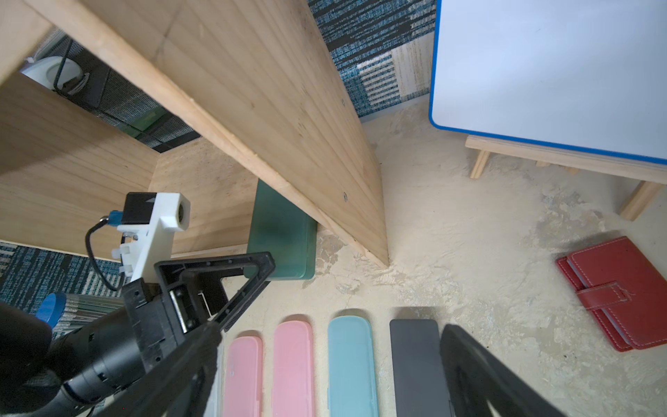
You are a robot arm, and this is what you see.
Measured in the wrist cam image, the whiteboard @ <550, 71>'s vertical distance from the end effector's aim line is ten centimetres up.
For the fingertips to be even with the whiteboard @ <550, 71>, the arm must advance twenty-three centimetres.
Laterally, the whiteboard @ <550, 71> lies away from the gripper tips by twenty-four centimetres right.
